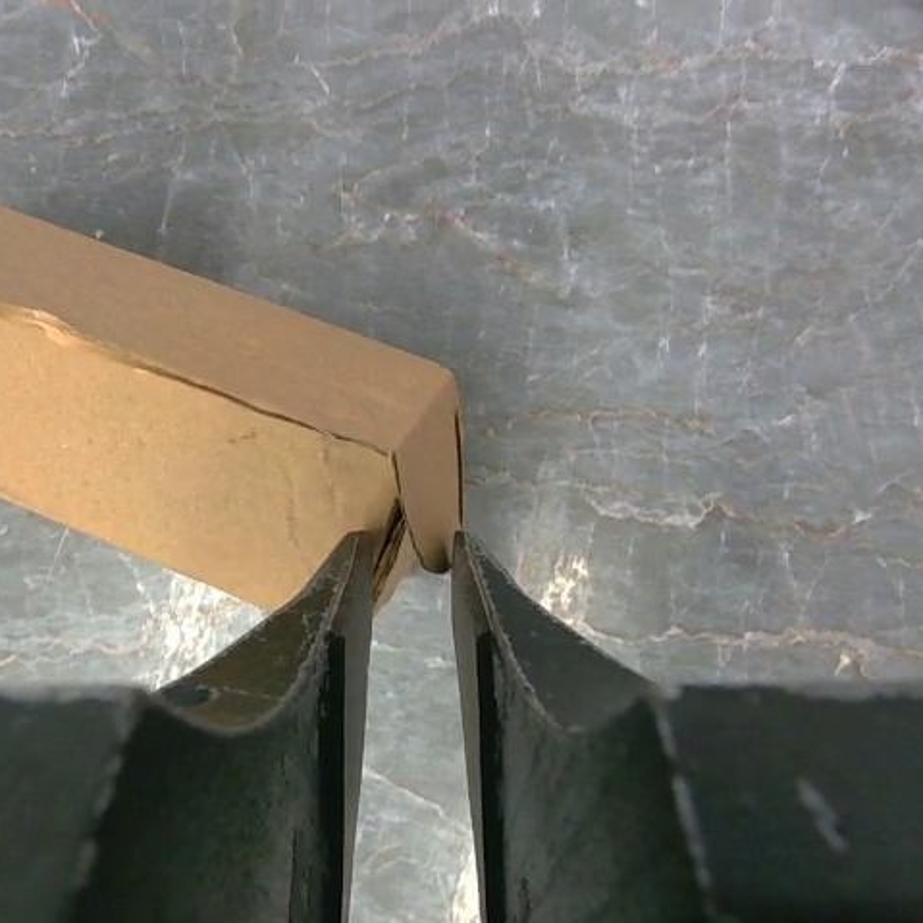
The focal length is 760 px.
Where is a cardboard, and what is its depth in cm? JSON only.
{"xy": [168, 413], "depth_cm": 14.2}
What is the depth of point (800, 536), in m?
0.238
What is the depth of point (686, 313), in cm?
24.3
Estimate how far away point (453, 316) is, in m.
0.249
